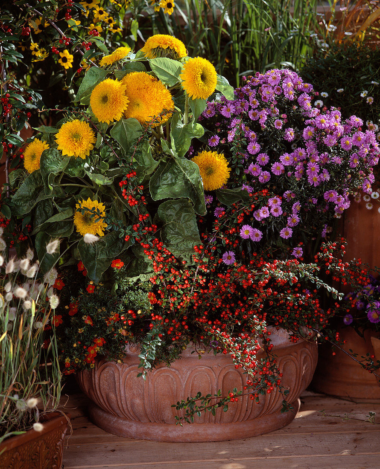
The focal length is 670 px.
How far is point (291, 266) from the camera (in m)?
1.458
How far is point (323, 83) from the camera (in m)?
1.774
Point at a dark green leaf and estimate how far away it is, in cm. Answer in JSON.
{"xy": [178, 182], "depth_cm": 141.7}
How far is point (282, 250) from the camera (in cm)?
161.1
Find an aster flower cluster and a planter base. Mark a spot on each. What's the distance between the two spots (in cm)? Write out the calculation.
Aster flower cluster: at (290, 156), depth ≈ 155.1 cm
Planter base: at (192, 429), depth ≈ 150.3 cm
Difference in the image plane ≈ 66.0 cm
Depth difference = 155.1 − 150.3 = 4.8 cm
Total distance = √(difference in the image plane² + depth difference²) = √(66.0² + 4.8²) = 66.2 cm
